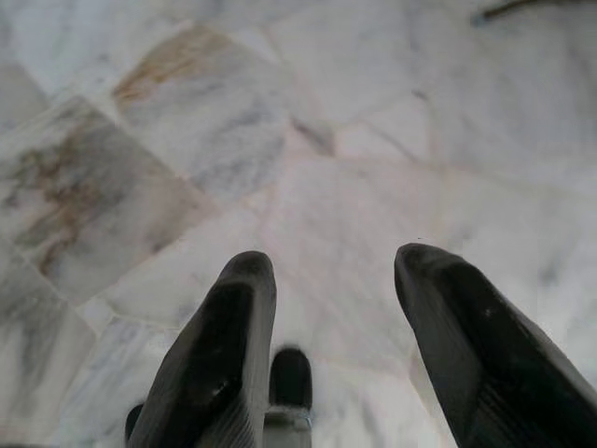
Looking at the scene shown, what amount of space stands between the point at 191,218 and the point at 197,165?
12.3cm

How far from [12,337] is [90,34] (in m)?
0.711

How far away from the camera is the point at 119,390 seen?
670 millimetres

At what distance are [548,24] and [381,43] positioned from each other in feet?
1.277

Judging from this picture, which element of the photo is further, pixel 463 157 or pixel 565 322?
pixel 463 157

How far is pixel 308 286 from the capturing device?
71.1 centimetres

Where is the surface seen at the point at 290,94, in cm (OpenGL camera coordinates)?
(-2.1, 28.9, -85.4)

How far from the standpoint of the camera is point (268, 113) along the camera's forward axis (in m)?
0.843

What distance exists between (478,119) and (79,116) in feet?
2.972

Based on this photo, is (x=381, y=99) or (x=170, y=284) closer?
(x=170, y=284)

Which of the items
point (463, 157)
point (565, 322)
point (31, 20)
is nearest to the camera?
point (565, 322)

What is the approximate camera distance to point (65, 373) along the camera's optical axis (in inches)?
26.93

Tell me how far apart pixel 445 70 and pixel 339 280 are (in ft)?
1.788

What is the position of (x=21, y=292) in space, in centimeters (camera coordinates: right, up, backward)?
(-54.5, -13.8, -73.5)

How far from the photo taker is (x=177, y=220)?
0.774 m

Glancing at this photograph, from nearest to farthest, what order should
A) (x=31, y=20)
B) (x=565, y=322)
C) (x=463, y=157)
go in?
(x=565, y=322), (x=463, y=157), (x=31, y=20)

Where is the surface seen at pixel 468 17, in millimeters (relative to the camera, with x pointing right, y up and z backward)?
(400, 486, -886)

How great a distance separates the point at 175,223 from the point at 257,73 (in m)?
0.395

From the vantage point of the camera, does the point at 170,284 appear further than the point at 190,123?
No

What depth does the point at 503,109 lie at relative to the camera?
2.743 feet

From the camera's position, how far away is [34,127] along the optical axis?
0.863 metres

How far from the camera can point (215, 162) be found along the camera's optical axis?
2.667ft

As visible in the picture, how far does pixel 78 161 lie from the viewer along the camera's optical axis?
839mm
